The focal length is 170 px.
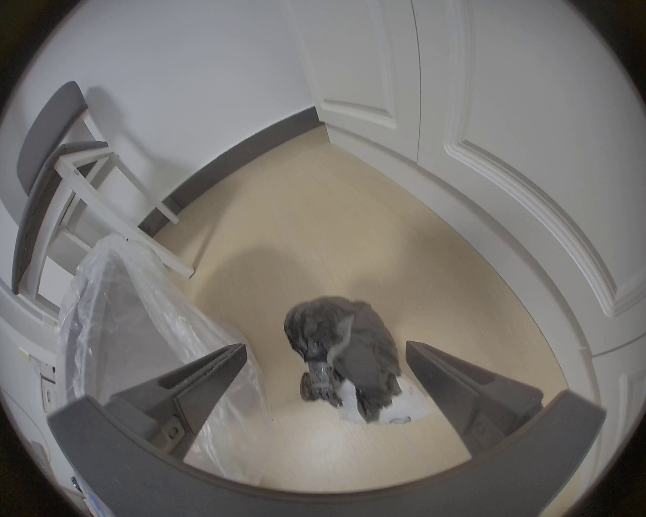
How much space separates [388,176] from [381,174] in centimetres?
2.1

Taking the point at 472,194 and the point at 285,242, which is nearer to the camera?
the point at 472,194

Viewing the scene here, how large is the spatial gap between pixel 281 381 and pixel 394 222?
34.0cm

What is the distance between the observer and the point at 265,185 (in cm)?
50.9

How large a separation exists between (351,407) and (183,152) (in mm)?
877

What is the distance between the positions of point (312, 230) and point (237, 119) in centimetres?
58.4

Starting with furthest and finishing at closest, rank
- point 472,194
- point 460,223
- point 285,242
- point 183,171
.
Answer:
point 183,171, point 285,242, point 460,223, point 472,194

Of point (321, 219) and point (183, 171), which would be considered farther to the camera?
point (183, 171)

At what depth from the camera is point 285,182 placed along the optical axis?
485 millimetres

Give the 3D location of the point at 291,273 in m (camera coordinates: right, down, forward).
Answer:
(-0.059, 0.024, 0.321)

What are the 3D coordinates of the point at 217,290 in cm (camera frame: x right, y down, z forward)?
(-23.6, 6.6, 35.0)

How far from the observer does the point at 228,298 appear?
33.2 cm

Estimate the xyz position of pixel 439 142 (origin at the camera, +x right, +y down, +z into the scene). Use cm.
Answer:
(16.5, -16.8, 18.8)

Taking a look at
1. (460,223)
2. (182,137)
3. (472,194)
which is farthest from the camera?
(182,137)

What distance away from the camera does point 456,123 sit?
147mm

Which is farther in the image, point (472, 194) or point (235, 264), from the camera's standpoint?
point (235, 264)

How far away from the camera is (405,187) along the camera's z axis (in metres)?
0.34

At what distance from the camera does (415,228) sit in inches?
11.87

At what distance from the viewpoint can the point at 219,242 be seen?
43.0cm

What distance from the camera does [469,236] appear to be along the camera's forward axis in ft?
0.81

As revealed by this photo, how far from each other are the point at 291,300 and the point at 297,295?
0.01 m

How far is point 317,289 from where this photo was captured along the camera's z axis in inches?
11.51

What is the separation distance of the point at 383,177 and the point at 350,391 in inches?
16.91
